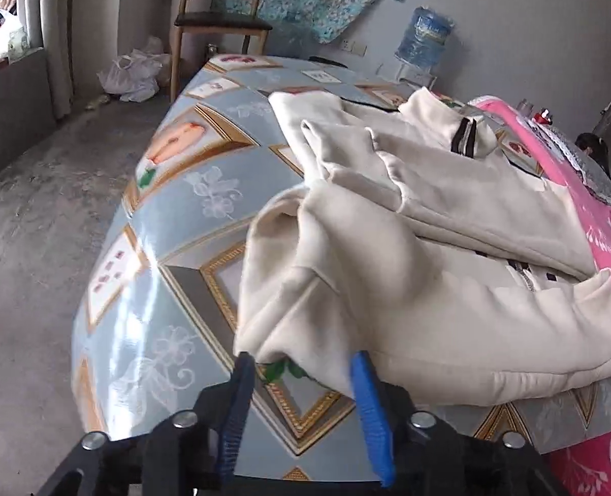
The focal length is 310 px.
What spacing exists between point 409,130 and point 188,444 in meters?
0.43

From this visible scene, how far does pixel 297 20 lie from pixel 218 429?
6.466ft

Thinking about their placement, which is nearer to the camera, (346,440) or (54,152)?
(346,440)

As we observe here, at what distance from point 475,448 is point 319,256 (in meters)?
0.11

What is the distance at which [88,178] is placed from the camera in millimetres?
825

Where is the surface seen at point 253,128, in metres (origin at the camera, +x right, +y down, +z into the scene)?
(-0.051, -0.122, 0.297)

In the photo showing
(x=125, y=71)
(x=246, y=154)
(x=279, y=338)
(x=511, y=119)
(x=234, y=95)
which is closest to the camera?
(x=279, y=338)

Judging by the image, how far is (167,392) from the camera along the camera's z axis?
136 mm

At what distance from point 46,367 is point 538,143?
50.47 inches

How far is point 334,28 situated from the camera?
152.7 centimetres

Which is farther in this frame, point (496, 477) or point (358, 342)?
point (358, 342)

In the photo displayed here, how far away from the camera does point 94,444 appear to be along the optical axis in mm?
56

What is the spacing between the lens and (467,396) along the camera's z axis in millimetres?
153

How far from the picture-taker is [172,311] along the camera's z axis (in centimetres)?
15.9

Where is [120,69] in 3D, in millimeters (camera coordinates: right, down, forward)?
(-828, -855, 1078)

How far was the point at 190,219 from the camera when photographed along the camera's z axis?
7.94 inches

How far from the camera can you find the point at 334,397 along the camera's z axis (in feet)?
0.48

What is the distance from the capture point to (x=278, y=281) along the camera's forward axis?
0.17m

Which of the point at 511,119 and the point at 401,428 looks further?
the point at 511,119

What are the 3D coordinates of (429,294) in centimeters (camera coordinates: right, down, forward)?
(8.0, 2.8, 18.7)

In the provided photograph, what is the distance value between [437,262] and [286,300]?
131 millimetres

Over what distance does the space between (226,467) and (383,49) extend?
214.3 cm

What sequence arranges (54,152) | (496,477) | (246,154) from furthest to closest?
(54,152)
(246,154)
(496,477)
